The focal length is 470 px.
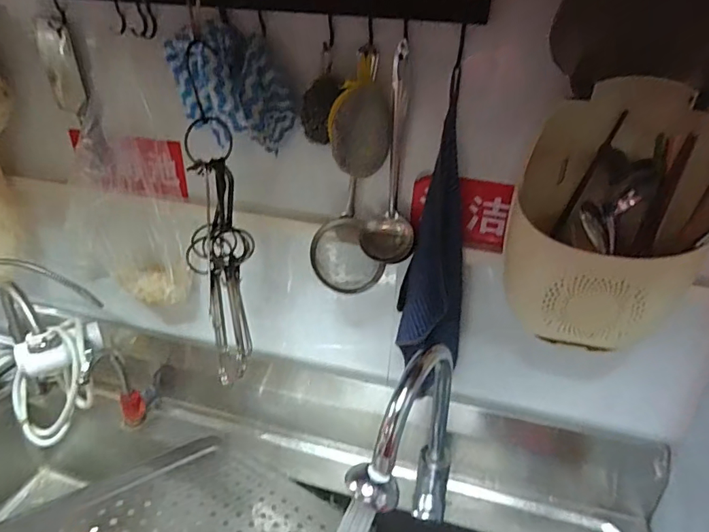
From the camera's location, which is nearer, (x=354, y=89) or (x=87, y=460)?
(x=354, y=89)

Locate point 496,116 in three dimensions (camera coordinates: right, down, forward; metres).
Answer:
(0.156, -0.165, 0.520)

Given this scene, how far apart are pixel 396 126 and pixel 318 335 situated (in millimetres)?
356

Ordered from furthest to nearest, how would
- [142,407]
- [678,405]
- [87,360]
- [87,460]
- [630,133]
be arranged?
[87,460] → [142,407] → [87,360] → [678,405] → [630,133]

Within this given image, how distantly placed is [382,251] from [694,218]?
31.6cm

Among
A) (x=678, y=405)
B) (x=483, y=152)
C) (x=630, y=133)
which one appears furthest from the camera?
(x=678, y=405)

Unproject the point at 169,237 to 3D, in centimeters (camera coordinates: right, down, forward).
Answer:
(-27.1, -4.1, 69.2)

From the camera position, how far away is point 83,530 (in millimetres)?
520

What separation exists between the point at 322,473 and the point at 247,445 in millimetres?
134

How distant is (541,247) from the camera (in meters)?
0.487

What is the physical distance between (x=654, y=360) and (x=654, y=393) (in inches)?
2.31

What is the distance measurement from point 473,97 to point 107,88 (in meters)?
0.452

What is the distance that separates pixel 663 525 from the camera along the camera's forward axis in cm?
62.4

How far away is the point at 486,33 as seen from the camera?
1.625ft

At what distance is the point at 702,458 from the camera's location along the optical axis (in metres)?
0.575

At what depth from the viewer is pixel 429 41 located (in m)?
0.523

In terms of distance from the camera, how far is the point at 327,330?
73.9 cm

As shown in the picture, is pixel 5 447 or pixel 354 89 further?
pixel 5 447

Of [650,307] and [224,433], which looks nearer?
[650,307]

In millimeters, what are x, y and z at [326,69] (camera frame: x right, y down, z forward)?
(-31, -225, 538)

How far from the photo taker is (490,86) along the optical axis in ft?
1.683

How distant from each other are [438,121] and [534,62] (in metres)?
0.119

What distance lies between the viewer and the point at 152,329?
32.87 inches
